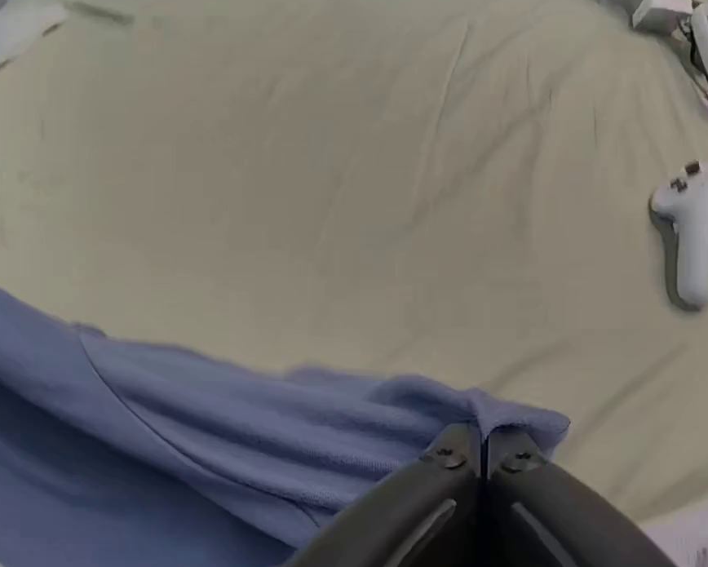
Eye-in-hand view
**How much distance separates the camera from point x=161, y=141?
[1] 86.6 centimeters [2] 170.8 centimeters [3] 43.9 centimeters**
[3] 43.9 centimeters

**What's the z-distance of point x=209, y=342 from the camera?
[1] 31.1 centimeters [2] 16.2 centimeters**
[1] 31.1 centimeters

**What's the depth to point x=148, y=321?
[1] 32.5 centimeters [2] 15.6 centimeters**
[1] 32.5 centimeters

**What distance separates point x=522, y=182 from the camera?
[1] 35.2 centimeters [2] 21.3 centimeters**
[1] 35.2 centimeters

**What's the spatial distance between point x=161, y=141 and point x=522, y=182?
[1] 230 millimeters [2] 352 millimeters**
[2] 352 millimeters

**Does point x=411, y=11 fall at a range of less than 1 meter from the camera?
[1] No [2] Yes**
[2] Yes

